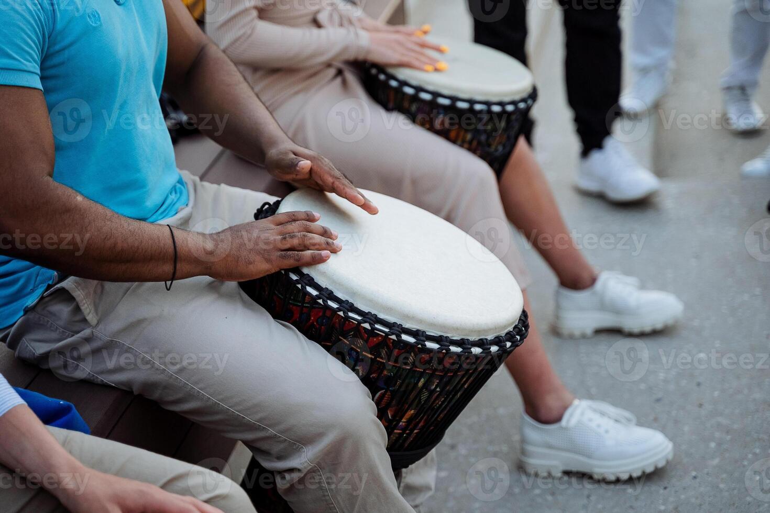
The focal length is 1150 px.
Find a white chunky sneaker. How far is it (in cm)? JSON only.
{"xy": [593, 444], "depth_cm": 184.3}
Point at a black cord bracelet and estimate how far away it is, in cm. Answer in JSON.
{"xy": [175, 260], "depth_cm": 143.7}
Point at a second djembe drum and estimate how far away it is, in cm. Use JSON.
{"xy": [463, 98], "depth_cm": 190.3}
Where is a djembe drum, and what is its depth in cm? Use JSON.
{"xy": [400, 311], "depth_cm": 143.3}
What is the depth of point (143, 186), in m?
1.550
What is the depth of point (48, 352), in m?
1.491
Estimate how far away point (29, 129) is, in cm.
134.3
